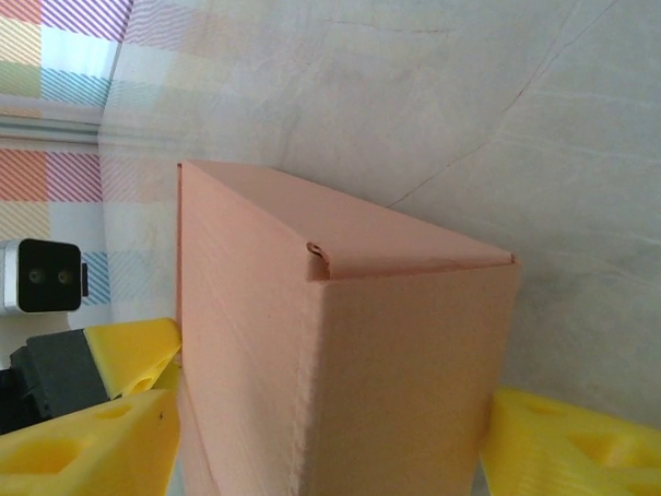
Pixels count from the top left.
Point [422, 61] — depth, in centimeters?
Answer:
about 12.6cm
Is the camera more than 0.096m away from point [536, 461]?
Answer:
no
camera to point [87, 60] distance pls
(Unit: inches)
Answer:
about 21.6in
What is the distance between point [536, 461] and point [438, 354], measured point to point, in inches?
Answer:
about 0.9in
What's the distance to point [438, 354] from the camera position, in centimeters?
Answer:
about 7.8cm
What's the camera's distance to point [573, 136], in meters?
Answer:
about 0.093m
